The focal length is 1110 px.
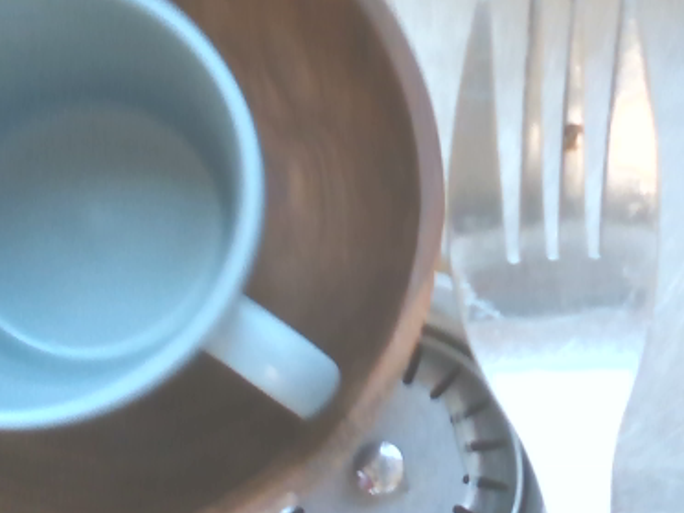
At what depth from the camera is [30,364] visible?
24.5 centimetres

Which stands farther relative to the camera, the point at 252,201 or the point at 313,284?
the point at 313,284

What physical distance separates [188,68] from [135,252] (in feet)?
0.18

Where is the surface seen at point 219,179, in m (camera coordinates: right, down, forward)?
(-0.028, -0.018, 0.258)

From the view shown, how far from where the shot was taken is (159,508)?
10.19 inches

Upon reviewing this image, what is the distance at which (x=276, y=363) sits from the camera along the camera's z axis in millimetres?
217

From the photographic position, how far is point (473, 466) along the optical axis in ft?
1.03

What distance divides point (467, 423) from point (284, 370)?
0.373ft

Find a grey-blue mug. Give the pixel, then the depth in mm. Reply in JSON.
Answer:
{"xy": [21, 188], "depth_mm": 268}

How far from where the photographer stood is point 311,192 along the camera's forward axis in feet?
0.94

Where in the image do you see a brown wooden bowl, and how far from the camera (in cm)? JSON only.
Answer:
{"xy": [350, 170], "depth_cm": 27.9}

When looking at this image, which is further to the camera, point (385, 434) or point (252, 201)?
point (385, 434)

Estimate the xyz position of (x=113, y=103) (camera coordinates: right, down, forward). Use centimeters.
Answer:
(-5.5, -3.7, 26.8)

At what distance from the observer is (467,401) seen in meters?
0.32

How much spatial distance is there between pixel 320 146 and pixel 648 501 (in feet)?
0.43

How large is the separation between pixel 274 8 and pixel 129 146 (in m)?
0.05

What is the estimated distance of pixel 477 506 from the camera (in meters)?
0.31

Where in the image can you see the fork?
(550, 263)

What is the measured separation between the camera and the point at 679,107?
1.047 ft
